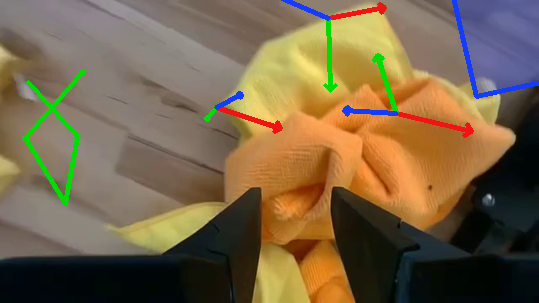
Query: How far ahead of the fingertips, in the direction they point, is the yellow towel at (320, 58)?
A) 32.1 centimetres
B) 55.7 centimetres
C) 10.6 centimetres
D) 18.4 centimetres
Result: C
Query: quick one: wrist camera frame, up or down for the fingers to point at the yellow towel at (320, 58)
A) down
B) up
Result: B
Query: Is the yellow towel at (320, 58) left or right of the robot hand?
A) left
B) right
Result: B
